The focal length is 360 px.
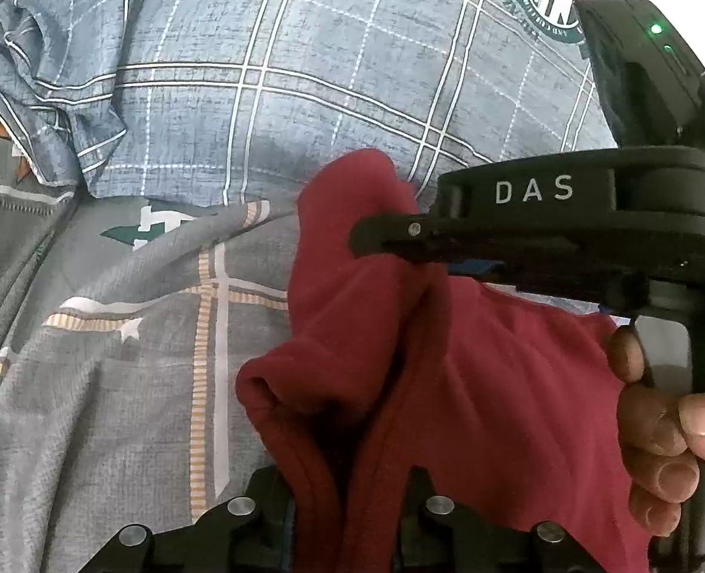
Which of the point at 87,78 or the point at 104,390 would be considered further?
the point at 87,78

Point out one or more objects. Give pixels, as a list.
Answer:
- red garment [482, 389]

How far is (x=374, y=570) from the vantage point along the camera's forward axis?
0.069 m

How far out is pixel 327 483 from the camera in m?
0.082

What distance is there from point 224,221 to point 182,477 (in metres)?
0.162

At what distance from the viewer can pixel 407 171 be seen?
309 millimetres

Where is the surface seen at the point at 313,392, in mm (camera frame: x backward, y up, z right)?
(-86, -25, -9)

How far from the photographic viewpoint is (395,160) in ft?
0.992

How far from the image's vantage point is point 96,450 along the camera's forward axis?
11.9 cm

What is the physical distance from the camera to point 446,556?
0.060 m

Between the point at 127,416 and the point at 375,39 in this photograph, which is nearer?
the point at 127,416

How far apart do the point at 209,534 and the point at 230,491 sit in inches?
3.34

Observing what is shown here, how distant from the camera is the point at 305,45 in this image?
247 mm

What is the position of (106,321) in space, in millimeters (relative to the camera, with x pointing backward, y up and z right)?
(-153, -13, -122)

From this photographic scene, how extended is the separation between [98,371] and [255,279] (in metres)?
0.102

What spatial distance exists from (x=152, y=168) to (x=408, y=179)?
21.9 cm

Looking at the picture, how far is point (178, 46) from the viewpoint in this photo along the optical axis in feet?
0.740

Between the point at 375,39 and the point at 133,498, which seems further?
the point at 375,39
